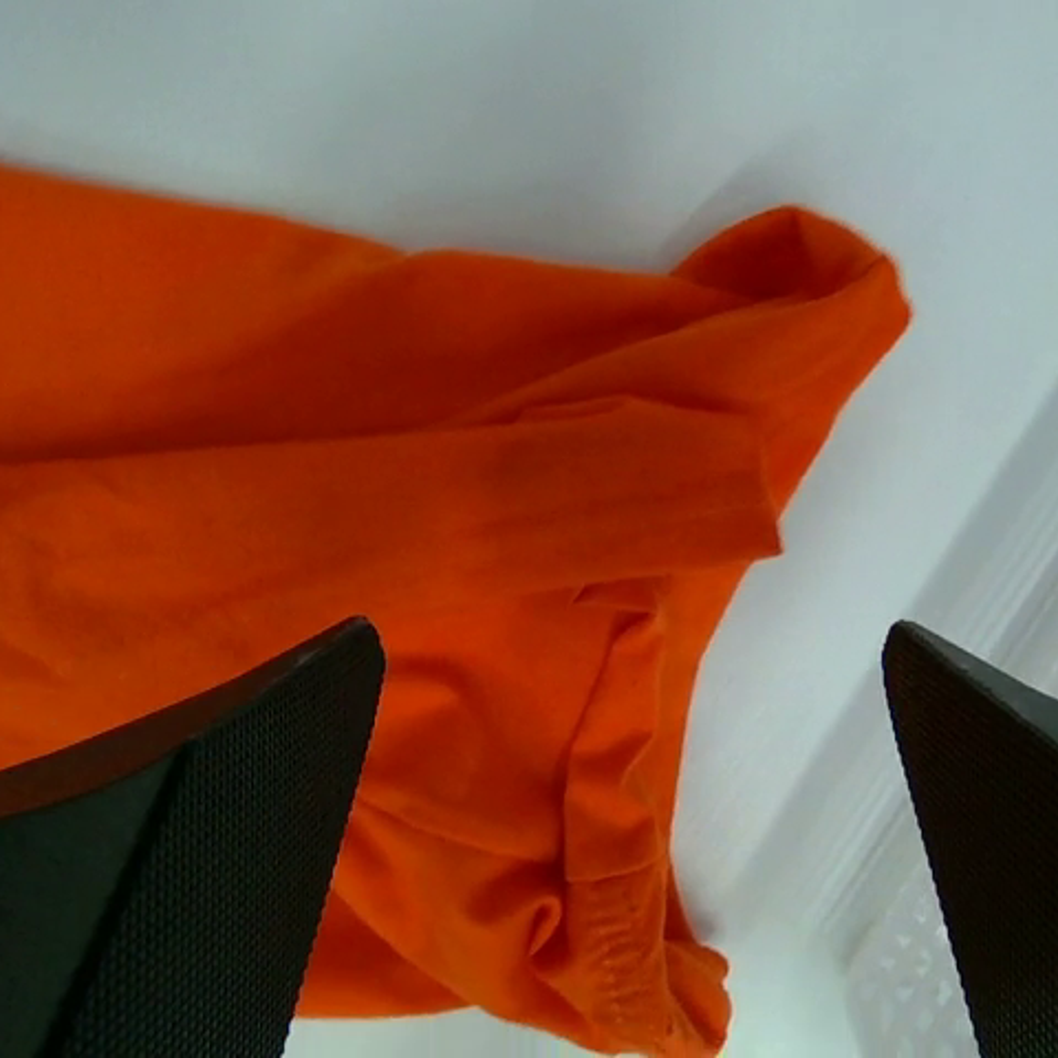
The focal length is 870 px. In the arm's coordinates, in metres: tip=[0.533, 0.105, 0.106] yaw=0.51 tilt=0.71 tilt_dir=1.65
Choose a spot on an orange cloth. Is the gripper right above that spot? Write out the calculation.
Orange cloth: pixel (230, 430)
Spot straight below the gripper: (562, 564)
Gap right in the image ≈ -0.067 m
Gap up in the image ≈ 0.028 m
Image right, in the arm's axes = (cos(yaw), sin(yaw)) = (cos(0.51), sin(0.51)) = (0.873, 0.488)
Image up, in the arm's axes = (-sin(yaw), cos(yaw)) = (-0.488, 0.873)
Move = gap right × image right + gap up × image up = -0.067 × (0.873, 0.488) + 0.028 × (-0.488, 0.873) = (-0.072, -0.008) m
Goal = tip + move = (0.533, 0.105) + (-0.072, -0.008) = (0.461, 0.097) m
Length of the move = √((-0.072)² + (-0.008)²) = 0.072 m
Lined up (within 0.02 m)? 0.072 ≥ 0.02, so no
